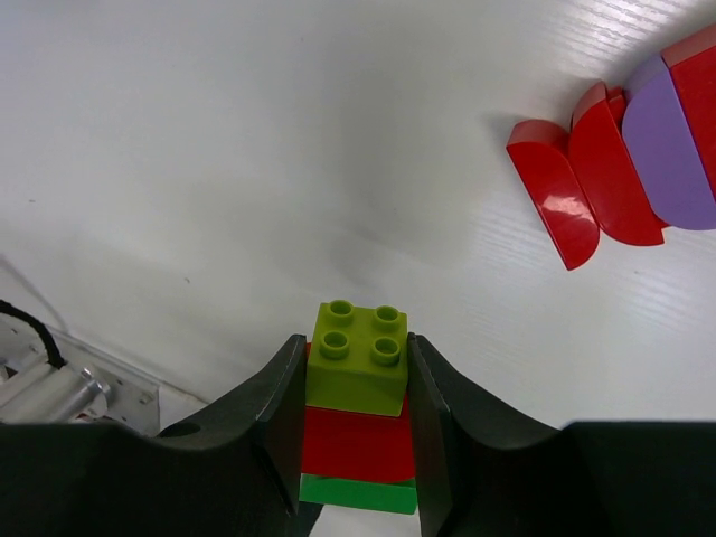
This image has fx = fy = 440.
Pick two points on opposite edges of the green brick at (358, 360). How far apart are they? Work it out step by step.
Actual size ~ 3.5 cm
Endpoints: (352, 410), (365, 309)
Apparent size = sqrt((365 - 352)**2 + (410 - 309)**2) = 102 px
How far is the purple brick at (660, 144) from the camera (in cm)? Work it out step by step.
Actual size ~ 6.0 cm
Endpoints: (636, 77), (690, 228)
Apparent size = sqrt((690 - 636)**2 + (228 - 77)**2) = 160 px
Distance = focal length * actual size / apparent size = 440 * 6.0 / 160 = 16.5 cm
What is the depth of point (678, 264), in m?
0.207
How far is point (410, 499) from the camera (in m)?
0.171
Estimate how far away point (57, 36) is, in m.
0.248
